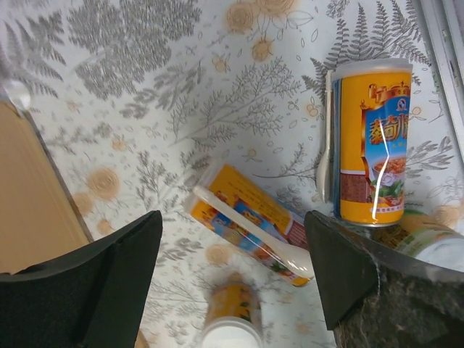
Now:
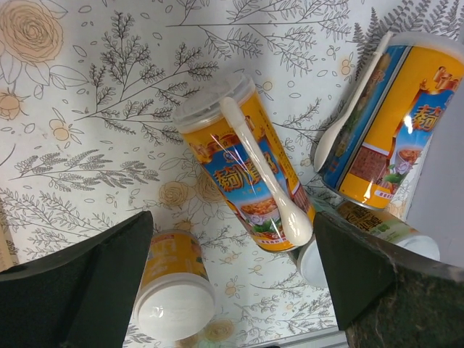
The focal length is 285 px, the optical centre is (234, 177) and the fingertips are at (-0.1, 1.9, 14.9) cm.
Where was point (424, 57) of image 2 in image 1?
[353, 84]
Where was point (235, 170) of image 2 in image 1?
[230, 230]
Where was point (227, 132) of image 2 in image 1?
[208, 207]
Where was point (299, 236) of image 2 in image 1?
[306, 270]
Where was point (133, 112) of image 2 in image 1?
[169, 207]
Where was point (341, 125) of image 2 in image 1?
[326, 159]
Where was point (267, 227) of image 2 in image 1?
[277, 267]
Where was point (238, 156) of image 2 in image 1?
[224, 221]
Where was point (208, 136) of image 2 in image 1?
[200, 212]
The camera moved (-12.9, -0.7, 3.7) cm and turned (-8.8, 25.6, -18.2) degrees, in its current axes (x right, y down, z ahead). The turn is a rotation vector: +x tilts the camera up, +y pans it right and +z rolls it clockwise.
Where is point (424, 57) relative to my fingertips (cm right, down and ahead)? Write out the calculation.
In image 1: (353, 84)
Lens distortion: small
Corrected for the turn = (353, 84) rotated by (8.8, -25.6, 18.2) degrees = (252, 66)
Shift in x = 252 - 424 = -172 px
Pixels from centre = 252 - 234 = 18 px
Depth = (focal length * move right - pixels from centre * move ahead) / shift = (285 * (-12.9) - 18 * 3.7) / (-172) = (-3676.5 - 66.6) / (-172) = -3743.1 / (-172) = 21.8 cm
Right of the camera ≈ 14.8 cm
Down from the camera ≈ -9.3 cm
Offset = (right, down, depth) - fingertips = (14.8, -9.3, 21.8) - (-0.1, 1.9, 14.9) = (14.9, -11.2, 6.9) cm
If I closed now, would that point be between the fingertips? no
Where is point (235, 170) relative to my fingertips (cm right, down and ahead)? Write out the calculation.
In image 1: (230, 230)
Lens distortion: small
Corrected for the turn = (230, 230) rotated by (8.8, -25.6, 18.2) degrees = (84, 163)
Shift in x = 84 - 235 = -151 px
Pixels from centre = 84 - 234 = -150 px
Depth = (focal length * move right - pixels from centre * move ahead) / shift = (285 * (-12.9) - (-150) * 3.7) / (-151) = (-3676.5 - (-555)) / (-151) = -3121.5 / (-151) = 20.7 cm
Right of the camera = (x - centre x) * depth / focal length = (235 - 234) * 20.7 / 285 = 0.1 cm
Down from the camera = (y - centre y) * depth / focal length = (170 - 177) * 20.7 / 285 = -0.5 cm
Offset = (right, down, depth) - fingertips = (0.1, -0.5, 20.7) - (-0.1, 1.9, 14.9) = (0.2, -2.4, 5.8) cm
If I closed now, would that point be between the fingertips? no
